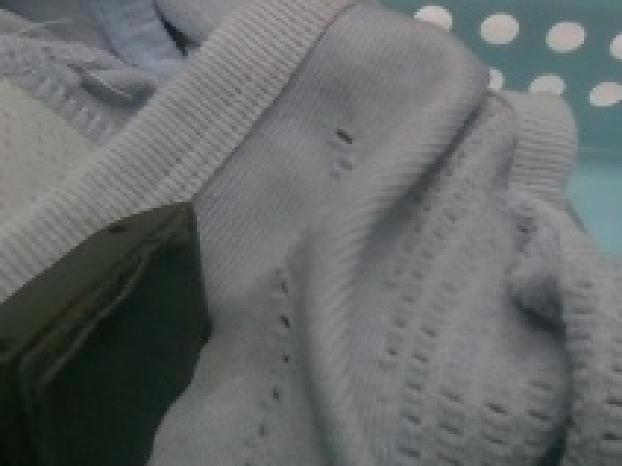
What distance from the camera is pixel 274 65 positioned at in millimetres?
93

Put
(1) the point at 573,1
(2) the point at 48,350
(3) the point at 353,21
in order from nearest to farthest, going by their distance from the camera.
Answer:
1. (2) the point at 48,350
2. (3) the point at 353,21
3. (1) the point at 573,1

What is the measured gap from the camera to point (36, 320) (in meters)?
0.068

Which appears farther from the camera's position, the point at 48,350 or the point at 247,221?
the point at 247,221

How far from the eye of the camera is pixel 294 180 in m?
0.093

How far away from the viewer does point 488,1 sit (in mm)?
125

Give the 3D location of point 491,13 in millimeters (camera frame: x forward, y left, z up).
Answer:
(128, -38, 46)

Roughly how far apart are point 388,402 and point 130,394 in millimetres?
29

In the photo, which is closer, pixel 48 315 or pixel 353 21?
pixel 48 315

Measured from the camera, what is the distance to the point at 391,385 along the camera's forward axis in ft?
0.222

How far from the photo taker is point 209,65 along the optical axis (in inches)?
3.72

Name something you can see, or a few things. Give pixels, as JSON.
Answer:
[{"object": "pale blue knit garment", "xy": [400, 323]}]

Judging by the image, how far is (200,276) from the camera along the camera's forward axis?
9.3 cm

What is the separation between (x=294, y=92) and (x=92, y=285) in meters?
0.038

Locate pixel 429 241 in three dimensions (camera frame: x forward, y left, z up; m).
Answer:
(0.075, -0.014, -0.001)

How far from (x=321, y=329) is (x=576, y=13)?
0.309 feet

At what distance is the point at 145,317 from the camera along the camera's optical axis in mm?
79

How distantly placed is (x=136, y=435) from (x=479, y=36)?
0.102m
